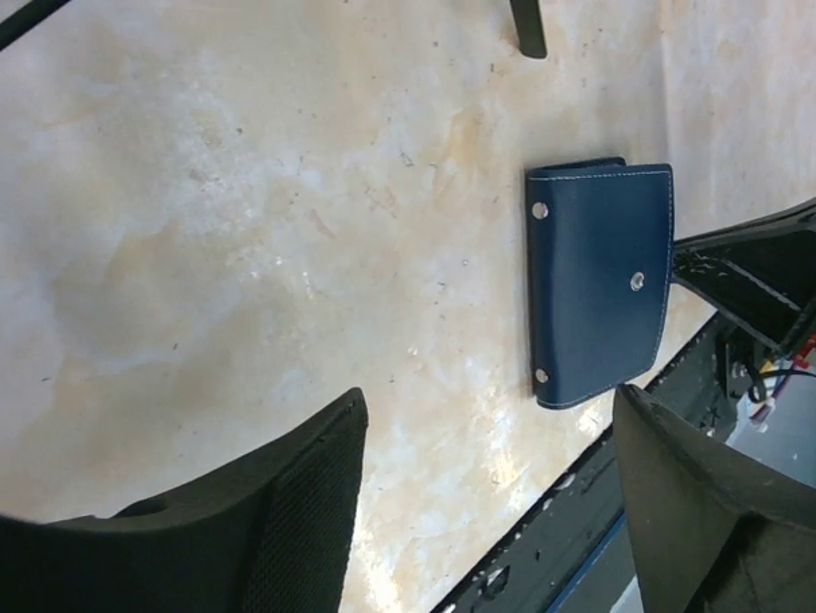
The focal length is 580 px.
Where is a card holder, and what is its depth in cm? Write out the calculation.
Pixel: (601, 201)
Opposite edges: (598, 159), (604, 391)
Size in pixels = √((604 − 598)² + (391 − 159)²) = 232 px
Actual size ≈ 10.9 cm
Distance = focal length × actual size / size in pixels = 580 × 10.9 / 232 = 27.2 cm
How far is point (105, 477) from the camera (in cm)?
14.2
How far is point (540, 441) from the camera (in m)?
0.284
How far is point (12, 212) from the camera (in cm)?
12.1
